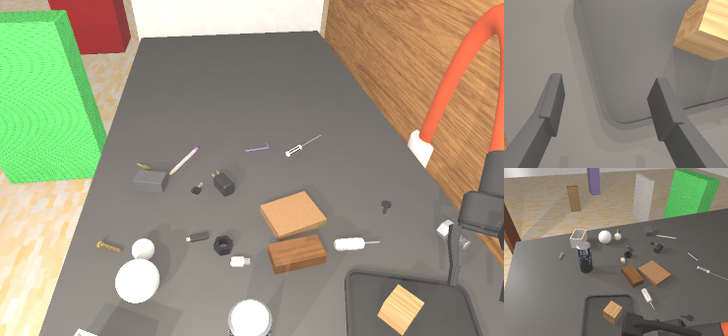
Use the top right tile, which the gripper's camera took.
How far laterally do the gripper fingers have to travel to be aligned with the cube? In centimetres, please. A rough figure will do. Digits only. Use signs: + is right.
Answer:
8
